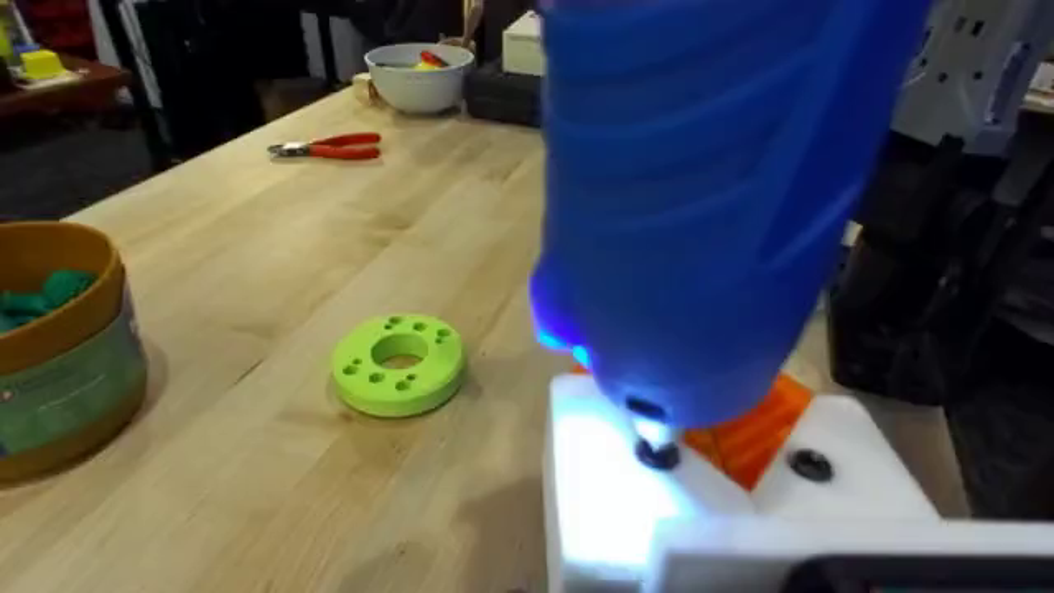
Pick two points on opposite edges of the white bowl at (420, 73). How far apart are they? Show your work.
Physical size: about 12.3 cm
Edge pixels: (371, 79), (463, 79)
Apparent size = 463 - 371 = 92 px
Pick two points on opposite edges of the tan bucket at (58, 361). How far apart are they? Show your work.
Physical size: about 14.5 cm
Edge pixels: (74, 224), (74, 462)
Apparent size = 462 - 224 = 238 px
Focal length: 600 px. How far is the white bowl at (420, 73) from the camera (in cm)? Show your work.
Depth = focal length * physical size / apparent size = 600 * 12.3 / 92 = 80.2 cm
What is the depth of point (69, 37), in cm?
322.6
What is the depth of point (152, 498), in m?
0.33
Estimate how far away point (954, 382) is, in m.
0.41
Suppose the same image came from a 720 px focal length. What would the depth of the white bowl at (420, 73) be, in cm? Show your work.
Depth = focal length * physical size / apparent size = 720 * 12.3 / 92 = 96.3 cm
